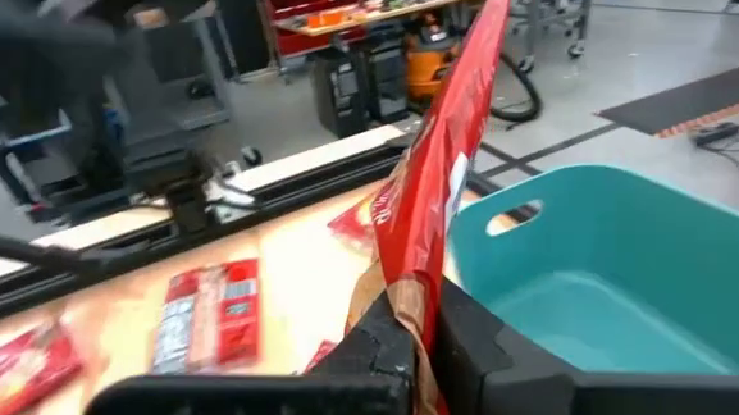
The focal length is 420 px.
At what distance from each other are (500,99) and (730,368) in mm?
2743

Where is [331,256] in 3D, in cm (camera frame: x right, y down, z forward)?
(-4.6, 5.9, 49.7)

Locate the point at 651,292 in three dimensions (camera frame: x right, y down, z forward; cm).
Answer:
(24.7, 7.5, 35.7)

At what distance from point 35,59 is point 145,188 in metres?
0.331

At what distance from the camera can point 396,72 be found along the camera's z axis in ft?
9.060

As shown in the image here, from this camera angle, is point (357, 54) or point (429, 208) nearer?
point (429, 208)

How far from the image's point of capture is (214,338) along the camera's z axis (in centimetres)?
40.0

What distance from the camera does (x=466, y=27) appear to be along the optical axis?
315.4 centimetres

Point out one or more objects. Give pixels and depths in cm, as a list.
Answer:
- basket (600, 281): 39.1 cm
- held bag (452, 178): 9.0 cm

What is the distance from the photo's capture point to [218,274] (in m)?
0.480

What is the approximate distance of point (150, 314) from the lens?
0.459m

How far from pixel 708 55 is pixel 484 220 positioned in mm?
3733

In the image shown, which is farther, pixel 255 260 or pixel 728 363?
pixel 255 260

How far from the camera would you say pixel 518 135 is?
2396 millimetres

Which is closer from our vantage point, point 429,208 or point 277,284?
point 429,208

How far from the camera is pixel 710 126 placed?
2.168 metres

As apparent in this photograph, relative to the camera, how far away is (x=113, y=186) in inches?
94.60

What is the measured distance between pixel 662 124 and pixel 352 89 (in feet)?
5.889
